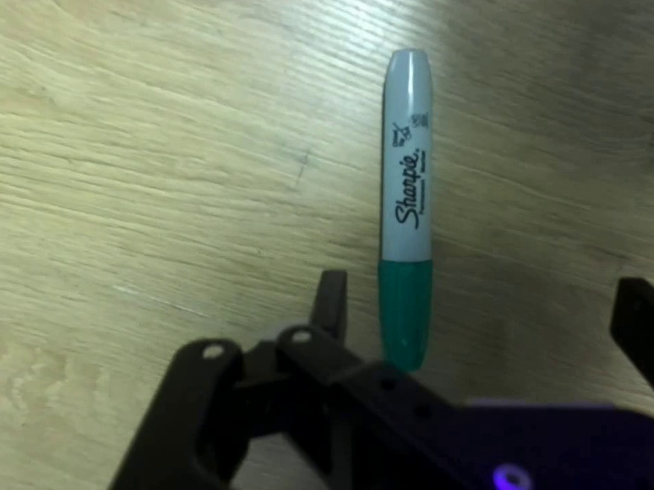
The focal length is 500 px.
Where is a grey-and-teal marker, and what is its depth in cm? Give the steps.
Location: (407, 118)
Endpoints: (381, 209), (430, 209)
Apparent size = 430 - 381 = 49 px
Physical size: about 2.1 cm
Depth = focal length * physical size / apparent size = 500 * 2.1 / 49 = 21.4 cm
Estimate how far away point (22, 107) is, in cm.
21.4
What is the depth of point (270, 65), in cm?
21.6
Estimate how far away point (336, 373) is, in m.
0.101
